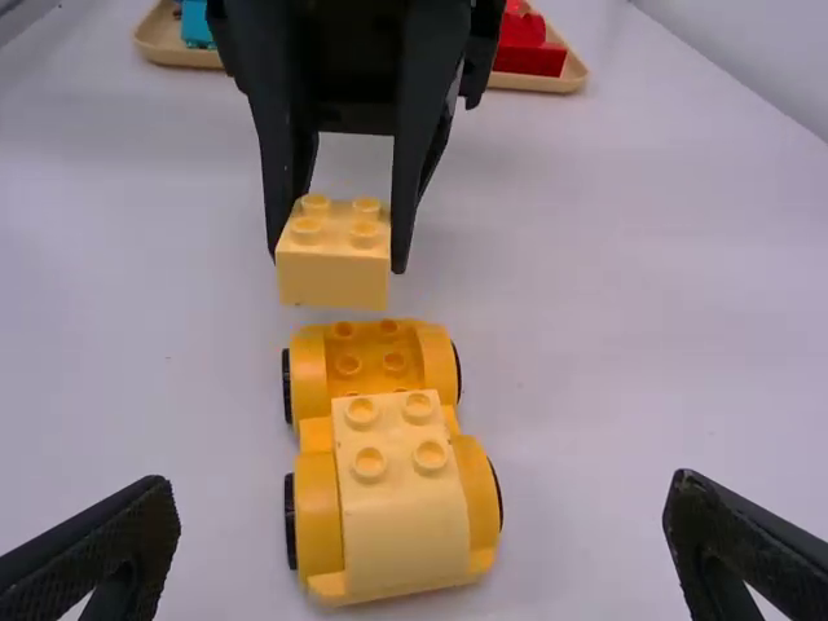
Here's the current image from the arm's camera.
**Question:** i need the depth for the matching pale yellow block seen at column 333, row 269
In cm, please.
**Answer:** 14.3 centimeters

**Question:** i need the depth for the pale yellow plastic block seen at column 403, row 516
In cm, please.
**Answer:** 12.5 centimeters

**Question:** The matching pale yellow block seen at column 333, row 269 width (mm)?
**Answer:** 31 millimeters

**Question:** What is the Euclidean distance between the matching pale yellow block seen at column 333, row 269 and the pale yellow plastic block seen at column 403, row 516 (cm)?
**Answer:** 6.8 centimeters

